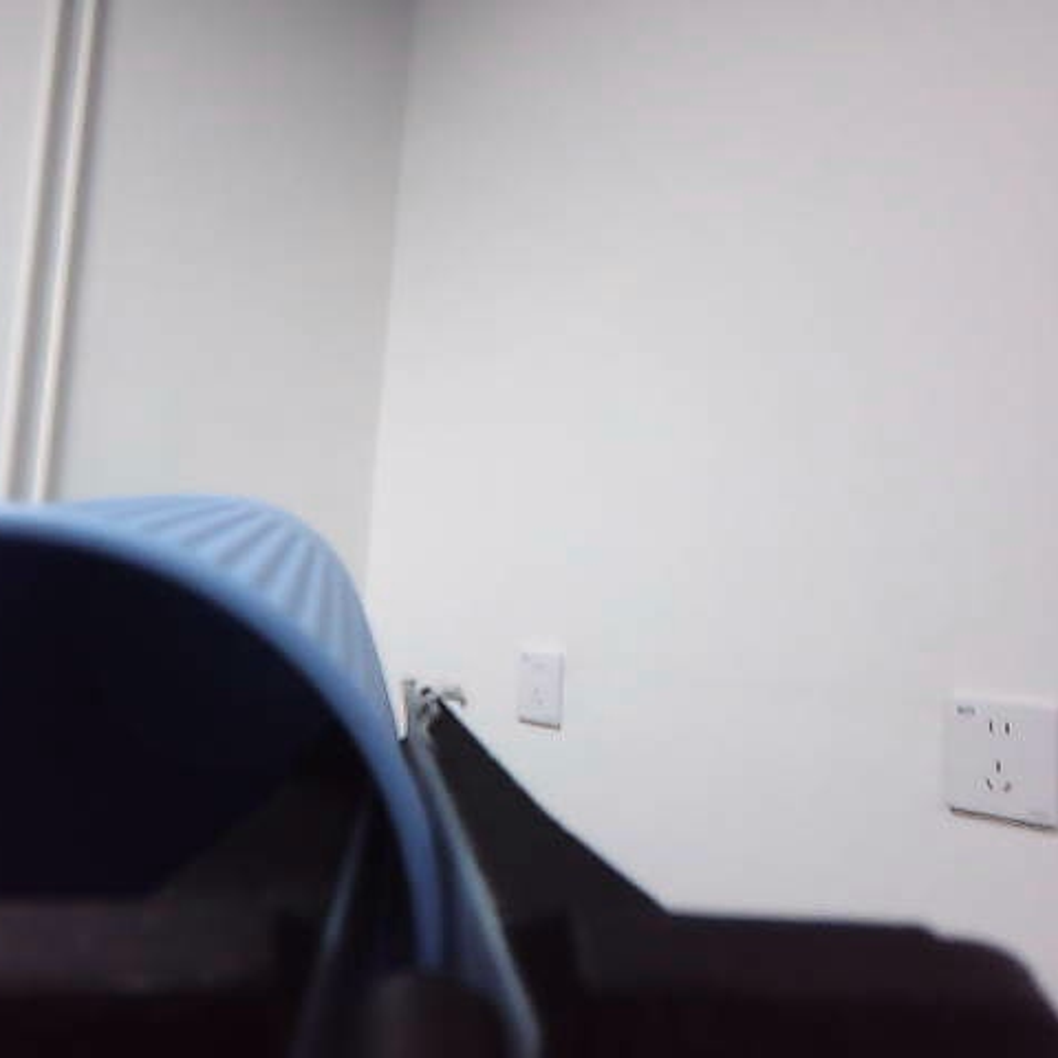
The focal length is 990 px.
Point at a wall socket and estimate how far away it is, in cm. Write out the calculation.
Location: (1001, 761)
Opposite edges: (1002, 697), (1002, 821)
Size in pixels = 821 - 697 = 124 px
Actual size: about 9.5 cm
Depth = focal length * actual size / size in pixels = 990 * 9.5 / 124 = 75.8 cm
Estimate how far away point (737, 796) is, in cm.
96.6
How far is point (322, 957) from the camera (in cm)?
7.6
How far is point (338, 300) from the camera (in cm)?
143.7
